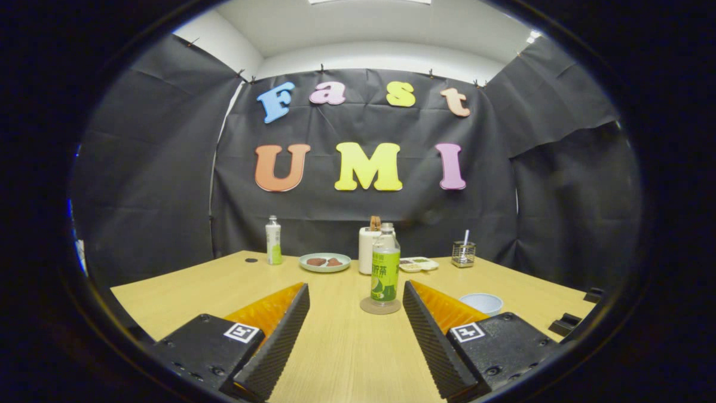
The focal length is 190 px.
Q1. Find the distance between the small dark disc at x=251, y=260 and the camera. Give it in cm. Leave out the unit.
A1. 63.7

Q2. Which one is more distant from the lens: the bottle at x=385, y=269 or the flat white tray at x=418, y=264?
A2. flat white tray

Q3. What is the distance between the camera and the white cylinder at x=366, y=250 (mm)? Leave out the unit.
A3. 593

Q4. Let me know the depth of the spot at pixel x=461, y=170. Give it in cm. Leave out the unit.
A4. 92.5

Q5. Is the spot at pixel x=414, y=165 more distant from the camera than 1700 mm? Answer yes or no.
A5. No

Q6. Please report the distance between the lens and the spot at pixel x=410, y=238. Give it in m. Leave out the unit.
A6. 0.887

